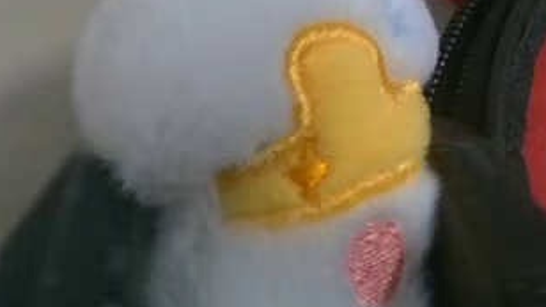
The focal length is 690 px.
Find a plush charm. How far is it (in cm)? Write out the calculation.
Location: (256, 64)
Endpoints: (121, 178), (435, 178)
Size in the image = 435 − 121 = 314 px
Actual size ≈ 3.4 cm
Distance from the camera = focal length × actual size / size in the image = 690 × 3.4 / 314 = 7.5 cm
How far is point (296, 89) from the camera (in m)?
0.071
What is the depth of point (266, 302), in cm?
6.8
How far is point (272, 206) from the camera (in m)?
0.070
